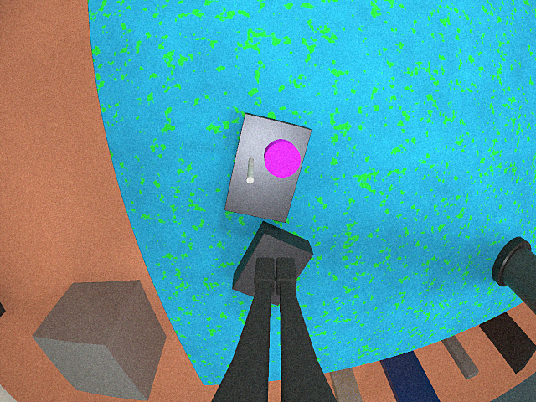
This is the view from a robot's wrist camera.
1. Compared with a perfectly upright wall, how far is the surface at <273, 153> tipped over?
89 deg
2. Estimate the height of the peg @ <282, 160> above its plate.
0.018 m
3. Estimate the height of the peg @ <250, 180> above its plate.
0.065 m
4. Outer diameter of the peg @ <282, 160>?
0.031 m
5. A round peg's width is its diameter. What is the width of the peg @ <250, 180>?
0.005 m
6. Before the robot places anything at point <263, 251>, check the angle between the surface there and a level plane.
0 deg
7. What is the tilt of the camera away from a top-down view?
21 deg
